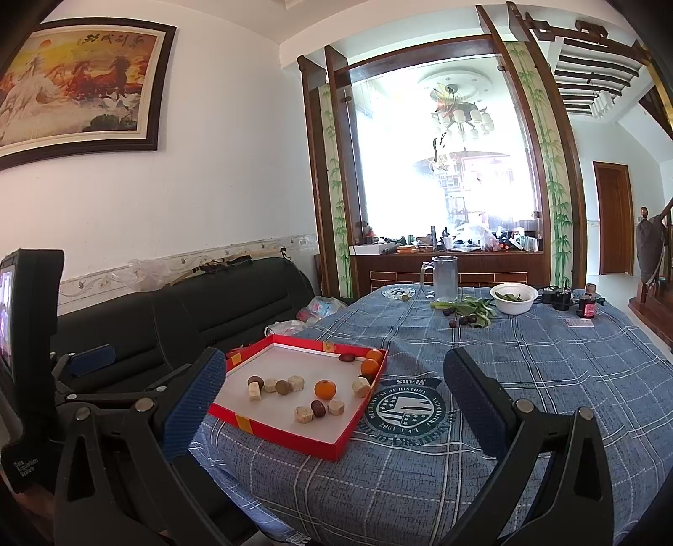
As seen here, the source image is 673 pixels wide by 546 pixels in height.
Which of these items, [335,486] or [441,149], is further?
[441,149]

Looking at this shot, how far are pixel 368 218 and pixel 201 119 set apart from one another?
1.329 m

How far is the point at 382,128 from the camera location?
161.3 centimetres

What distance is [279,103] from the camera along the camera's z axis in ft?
5.597

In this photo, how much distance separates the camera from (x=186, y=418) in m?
0.067

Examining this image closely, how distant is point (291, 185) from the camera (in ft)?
6.200

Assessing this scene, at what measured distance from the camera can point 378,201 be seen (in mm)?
1762

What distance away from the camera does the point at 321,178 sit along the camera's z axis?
1.799m

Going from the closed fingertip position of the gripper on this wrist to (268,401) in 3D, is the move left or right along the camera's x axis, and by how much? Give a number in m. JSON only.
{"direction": "left", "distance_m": 0.100}

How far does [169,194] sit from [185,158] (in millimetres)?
236

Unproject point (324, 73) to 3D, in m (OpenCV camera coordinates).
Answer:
(-0.075, -1.743, 1.709)

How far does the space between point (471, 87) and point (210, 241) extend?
1946 mm

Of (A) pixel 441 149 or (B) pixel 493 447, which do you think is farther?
(A) pixel 441 149

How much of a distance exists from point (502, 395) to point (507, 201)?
1.655 m

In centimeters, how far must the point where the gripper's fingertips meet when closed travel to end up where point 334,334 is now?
51.5

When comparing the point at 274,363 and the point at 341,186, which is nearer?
the point at 274,363

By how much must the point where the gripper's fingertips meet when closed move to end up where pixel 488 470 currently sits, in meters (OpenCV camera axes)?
(0.163, 0.168, 0.050)

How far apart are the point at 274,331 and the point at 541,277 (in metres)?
1.427

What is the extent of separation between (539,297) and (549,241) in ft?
2.290

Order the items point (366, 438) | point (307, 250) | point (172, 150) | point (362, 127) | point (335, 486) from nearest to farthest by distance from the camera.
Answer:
point (335, 486) < point (366, 438) < point (172, 150) < point (362, 127) < point (307, 250)

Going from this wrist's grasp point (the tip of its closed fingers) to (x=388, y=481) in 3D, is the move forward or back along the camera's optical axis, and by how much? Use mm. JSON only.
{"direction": "forward", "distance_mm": 72}

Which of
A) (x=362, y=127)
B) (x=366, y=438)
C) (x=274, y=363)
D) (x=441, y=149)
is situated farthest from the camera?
(x=362, y=127)

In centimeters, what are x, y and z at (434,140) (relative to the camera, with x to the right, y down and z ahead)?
(65.1, -88.2, 141.4)

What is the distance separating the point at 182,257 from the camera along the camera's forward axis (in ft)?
3.972

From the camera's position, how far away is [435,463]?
21.6 cm

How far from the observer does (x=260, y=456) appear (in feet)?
0.830

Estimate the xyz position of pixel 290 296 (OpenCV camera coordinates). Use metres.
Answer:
(-0.256, 0.112, 1.520)
